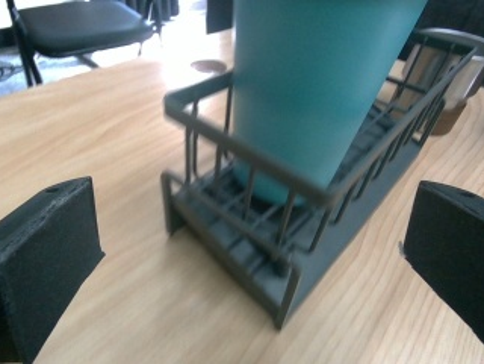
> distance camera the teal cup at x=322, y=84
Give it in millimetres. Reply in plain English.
From the viewpoint of this photo, the teal cup at x=322, y=84 is 130 mm away.
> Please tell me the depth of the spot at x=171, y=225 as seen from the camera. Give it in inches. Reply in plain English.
Relative to the camera, the spot at x=171, y=225 sits at a depth of 8.4 in.
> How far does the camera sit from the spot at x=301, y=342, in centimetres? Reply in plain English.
The z-distance from the camera to the spot at x=301, y=342 is 17.9 cm.
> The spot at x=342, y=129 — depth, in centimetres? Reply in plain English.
The spot at x=342, y=129 sits 15.2 cm from the camera.
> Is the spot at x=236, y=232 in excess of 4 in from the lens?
yes
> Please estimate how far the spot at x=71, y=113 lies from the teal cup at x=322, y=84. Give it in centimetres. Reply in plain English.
From the spot at x=71, y=113 to the teal cup at x=322, y=84 it is 28.1 cm.
